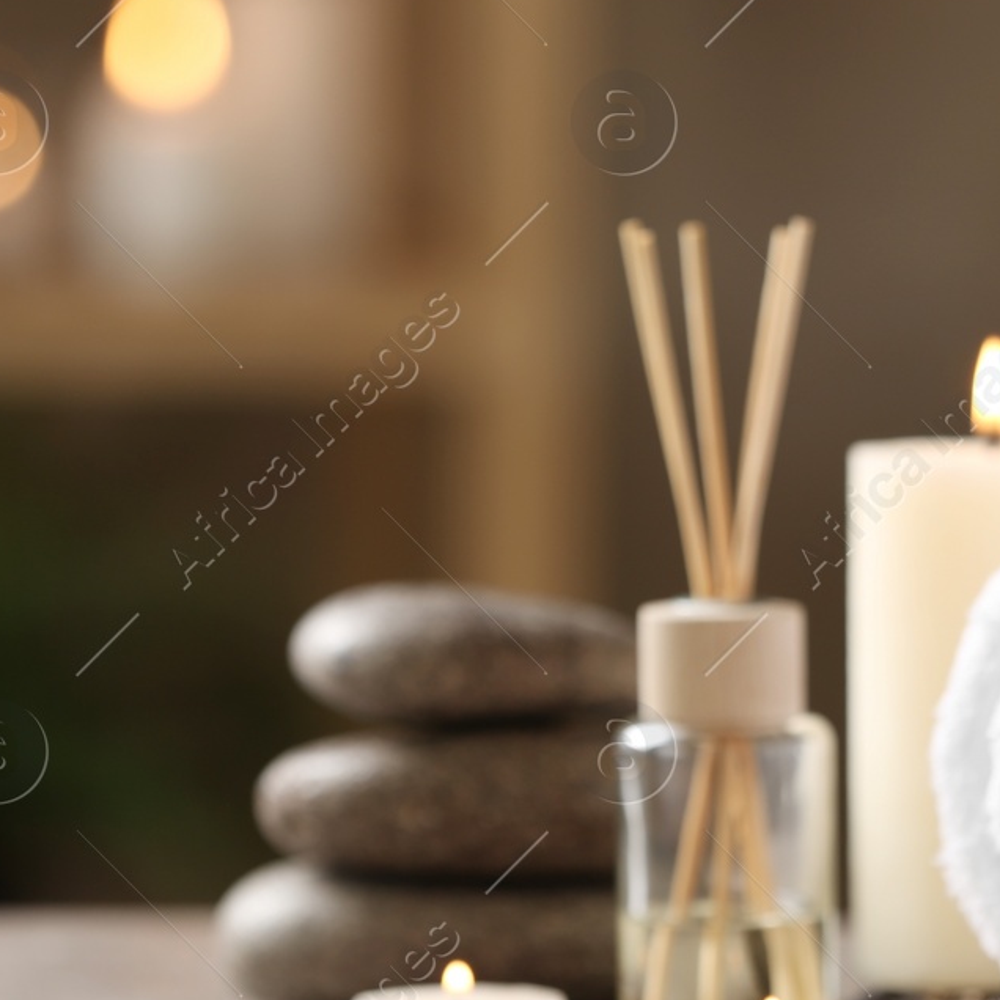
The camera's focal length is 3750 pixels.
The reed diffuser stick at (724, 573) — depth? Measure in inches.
27.5
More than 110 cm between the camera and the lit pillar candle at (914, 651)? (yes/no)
no
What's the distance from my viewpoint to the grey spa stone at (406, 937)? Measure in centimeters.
73.1
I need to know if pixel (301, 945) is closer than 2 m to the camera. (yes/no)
yes
